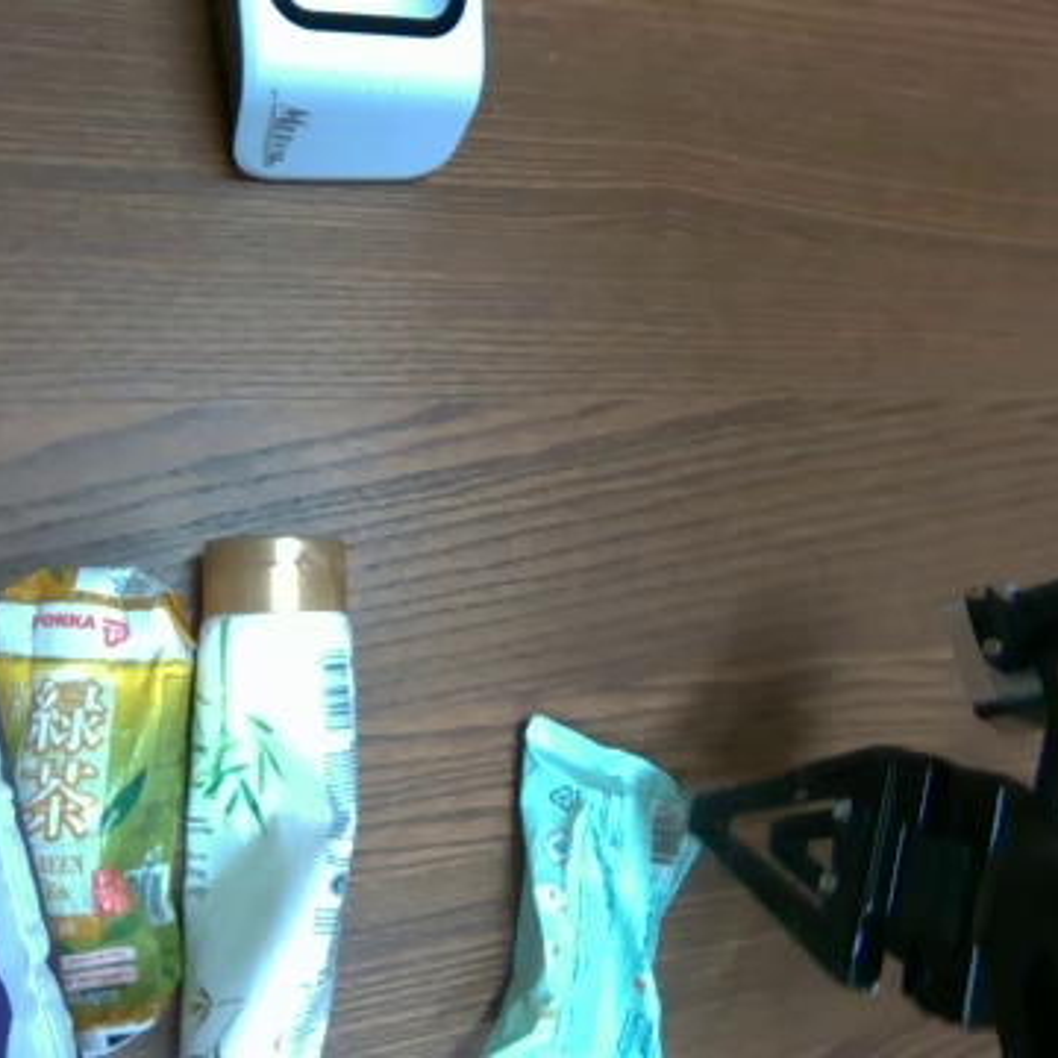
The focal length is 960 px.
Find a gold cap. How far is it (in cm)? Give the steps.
Position in the image: (268, 574)
Opposite edges: (205, 577), (346, 571)
Size in pixels = sqrt((346 - 205)^2 + (577 - 571)^2) = 141 px
True size ≈ 4.6 cm
Distance = focal length * true size / size in pixels = 960 * 4.6 / 141 = 31.3 cm
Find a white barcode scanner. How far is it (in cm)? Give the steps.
Position in the image: (354, 74)
Opposite edges: (230, 91), (480, 91)
Size in pixels = 480 - 230 = 250 px
True size ≈ 8.9 cm
Distance = focal length * true size / size in pixels = 960 * 8.9 / 250 = 34.2 cm
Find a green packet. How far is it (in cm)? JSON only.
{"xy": [603, 806], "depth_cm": 35.5}
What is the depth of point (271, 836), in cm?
30.3
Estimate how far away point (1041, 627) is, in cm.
27.9
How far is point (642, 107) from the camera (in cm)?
44.7
